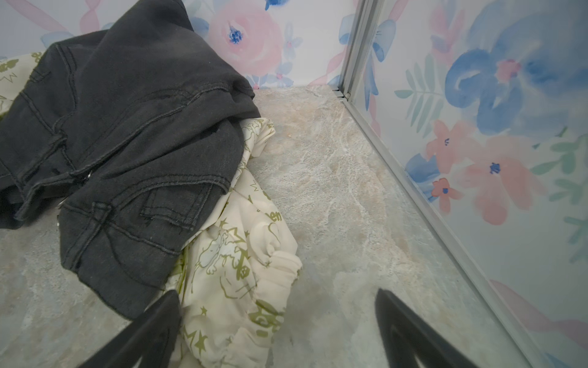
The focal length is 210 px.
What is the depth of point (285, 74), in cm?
46.9
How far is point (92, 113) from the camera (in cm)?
19.5
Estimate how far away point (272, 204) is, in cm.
22.7
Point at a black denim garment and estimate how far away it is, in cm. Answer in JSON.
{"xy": [131, 105], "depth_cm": 20.1}
